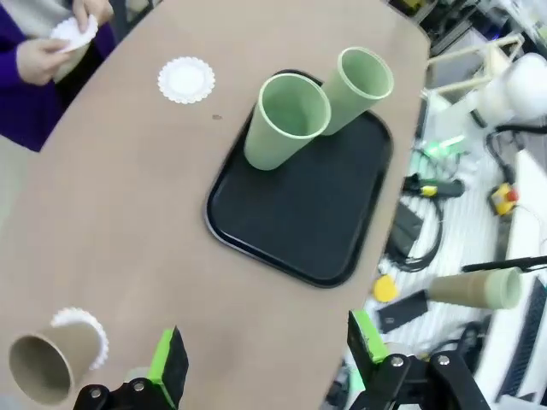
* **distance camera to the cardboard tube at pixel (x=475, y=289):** 536mm
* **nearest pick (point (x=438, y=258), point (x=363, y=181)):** point (x=363, y=181)
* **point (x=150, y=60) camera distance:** 464mm
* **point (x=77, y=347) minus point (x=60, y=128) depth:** -121mm
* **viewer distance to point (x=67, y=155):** 404mm
